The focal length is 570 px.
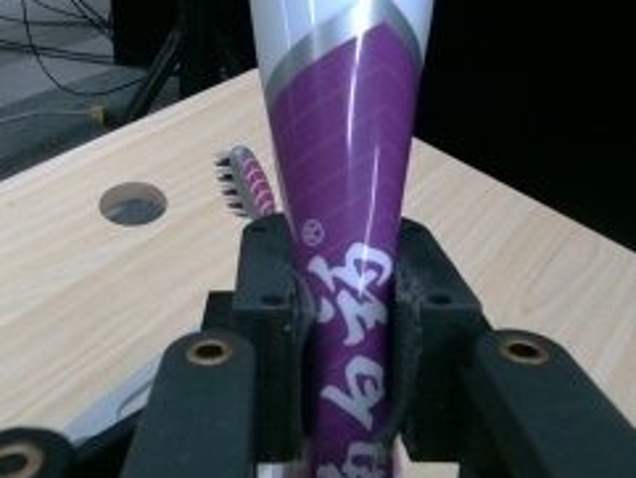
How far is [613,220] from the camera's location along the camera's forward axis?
891 mm

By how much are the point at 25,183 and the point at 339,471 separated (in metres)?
0.40

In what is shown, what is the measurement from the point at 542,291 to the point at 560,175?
0.55 m

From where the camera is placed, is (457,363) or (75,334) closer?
(457,363)

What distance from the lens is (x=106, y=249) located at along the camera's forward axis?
383mm

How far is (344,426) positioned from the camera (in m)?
0.09

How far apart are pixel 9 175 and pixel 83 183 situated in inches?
41.48

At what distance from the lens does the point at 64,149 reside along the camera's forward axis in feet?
4.63

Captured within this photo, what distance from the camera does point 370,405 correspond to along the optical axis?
0.09 m

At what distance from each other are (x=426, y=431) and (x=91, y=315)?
0.994 ft

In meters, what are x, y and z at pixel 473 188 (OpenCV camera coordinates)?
(0.133, -0.043, 0.498)

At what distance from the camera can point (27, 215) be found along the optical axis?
392 millimetres

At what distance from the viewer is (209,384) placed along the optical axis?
6.4cm

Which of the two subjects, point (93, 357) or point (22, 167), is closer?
point (93, 357)

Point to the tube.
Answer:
(347, 220)

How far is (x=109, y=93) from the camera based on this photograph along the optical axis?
5.246 feet

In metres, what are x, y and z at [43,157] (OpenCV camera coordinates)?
(-0.682, -0.203, 1.378)

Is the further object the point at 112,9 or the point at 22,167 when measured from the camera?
the point at 112,9
